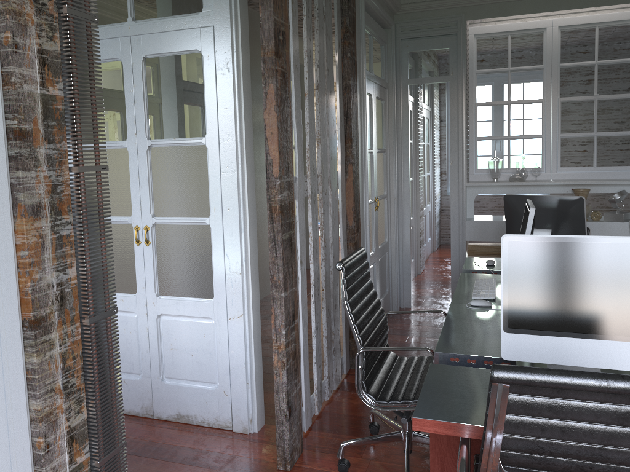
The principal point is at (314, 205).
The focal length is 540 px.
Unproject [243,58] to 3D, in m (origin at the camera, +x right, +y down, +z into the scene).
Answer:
(-0.37, -0.76, 2.81)

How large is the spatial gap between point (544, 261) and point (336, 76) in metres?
2.09

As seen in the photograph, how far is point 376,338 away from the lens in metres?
2.59

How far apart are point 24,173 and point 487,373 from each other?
156 cm

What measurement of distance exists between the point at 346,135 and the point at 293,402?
179 centimetres

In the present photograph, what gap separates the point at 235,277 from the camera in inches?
114

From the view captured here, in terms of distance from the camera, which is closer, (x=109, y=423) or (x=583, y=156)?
(x=109, y=423)

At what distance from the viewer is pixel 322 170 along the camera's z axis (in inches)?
126

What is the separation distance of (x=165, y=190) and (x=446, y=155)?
6434 mm

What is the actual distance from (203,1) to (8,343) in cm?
209

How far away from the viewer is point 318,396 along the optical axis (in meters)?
3.14

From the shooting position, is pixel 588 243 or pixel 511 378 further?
pixel 588 243

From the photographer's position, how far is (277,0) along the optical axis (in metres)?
2.44

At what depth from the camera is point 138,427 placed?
10.1 feet

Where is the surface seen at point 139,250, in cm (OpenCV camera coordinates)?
(-100, 25, 309)

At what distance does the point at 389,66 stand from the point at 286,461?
11.6 ft

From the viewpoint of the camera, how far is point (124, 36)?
2976 millimetres

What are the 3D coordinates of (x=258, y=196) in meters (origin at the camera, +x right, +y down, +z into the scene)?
(-0.59, -0.09, 5.69)

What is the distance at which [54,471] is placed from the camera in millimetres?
1349

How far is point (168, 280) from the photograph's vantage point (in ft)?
10.1

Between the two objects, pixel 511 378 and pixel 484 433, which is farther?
pixel 484 433

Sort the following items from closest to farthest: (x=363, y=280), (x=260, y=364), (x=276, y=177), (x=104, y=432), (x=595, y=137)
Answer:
(x=104, y=432), (x=276, y=177), (x=363, y=280), (x=260, y=364), (x=595, y=137)

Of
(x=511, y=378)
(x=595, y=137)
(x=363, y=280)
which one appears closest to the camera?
(x=511, y=378)
